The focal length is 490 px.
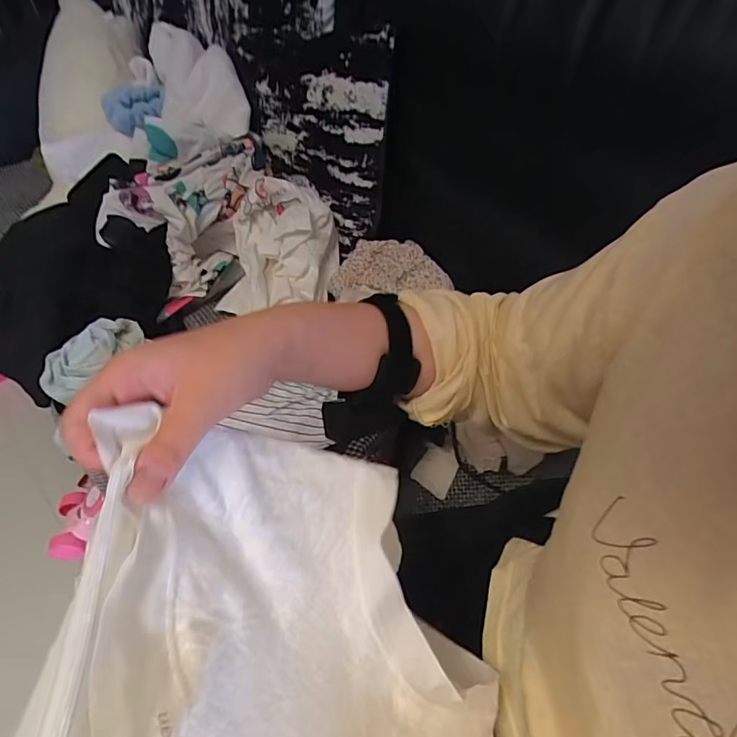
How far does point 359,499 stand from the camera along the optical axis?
304 millimetres

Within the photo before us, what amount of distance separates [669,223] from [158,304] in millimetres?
716

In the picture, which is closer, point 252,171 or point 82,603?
point 82,603

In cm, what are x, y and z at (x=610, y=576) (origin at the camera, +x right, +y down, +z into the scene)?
(12.2, 10.5, 24.6)

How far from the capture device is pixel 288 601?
27.2 centimetres

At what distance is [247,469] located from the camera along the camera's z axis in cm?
28.0

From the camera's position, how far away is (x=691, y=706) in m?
0.212

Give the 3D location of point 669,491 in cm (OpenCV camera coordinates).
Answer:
(14.2, 5.8, 23.0)

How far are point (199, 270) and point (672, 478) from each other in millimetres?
788

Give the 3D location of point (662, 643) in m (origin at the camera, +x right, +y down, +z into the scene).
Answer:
(0.136, 0.127, 0.226)

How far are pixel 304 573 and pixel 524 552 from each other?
8.67 inches

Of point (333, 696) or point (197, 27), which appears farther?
point (197, 27)

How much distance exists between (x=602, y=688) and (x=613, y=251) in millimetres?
238

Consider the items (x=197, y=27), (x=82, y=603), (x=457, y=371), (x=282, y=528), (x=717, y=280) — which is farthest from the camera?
(x=197, y=27)

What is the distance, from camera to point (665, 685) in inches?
8.77

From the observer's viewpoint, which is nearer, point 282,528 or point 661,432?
point 661,432

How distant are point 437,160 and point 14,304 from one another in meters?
0.706

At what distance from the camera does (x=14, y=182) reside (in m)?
1.120

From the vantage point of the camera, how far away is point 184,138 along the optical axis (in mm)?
766

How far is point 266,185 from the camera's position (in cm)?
76.6

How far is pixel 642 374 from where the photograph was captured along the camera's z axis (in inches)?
10.24

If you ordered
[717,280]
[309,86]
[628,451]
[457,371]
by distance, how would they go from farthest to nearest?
1. [309,86]
2. [457,371]
3. [628,451]
4. [717,280]

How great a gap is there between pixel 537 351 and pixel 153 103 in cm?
94.6
